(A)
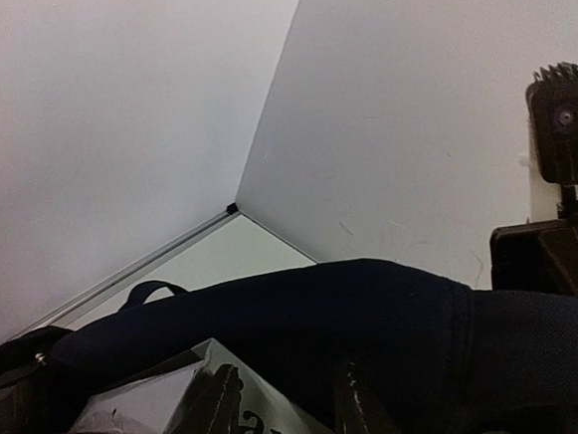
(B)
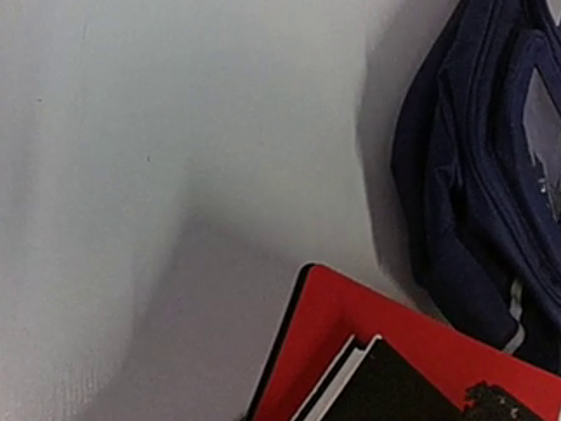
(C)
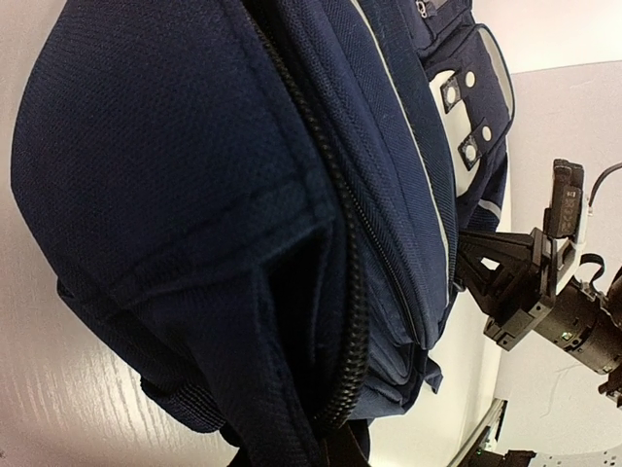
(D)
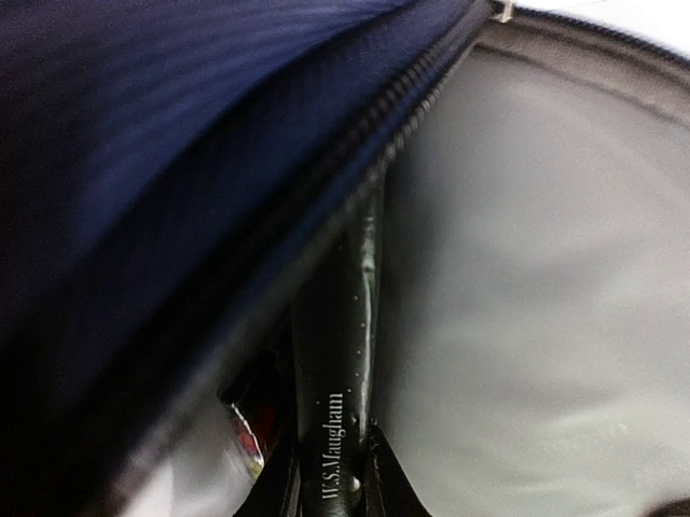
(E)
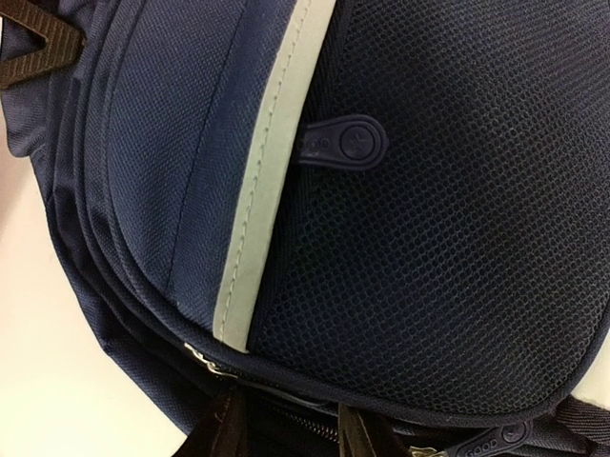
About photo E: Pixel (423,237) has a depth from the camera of 8 cm.
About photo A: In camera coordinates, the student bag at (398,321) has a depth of 10 cm.
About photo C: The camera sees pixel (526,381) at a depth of 57 cm.
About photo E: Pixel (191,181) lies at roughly 9 cm from the camera.
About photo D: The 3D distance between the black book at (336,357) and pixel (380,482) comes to 3 cm.
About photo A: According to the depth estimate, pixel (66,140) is 38 cm from the camera.
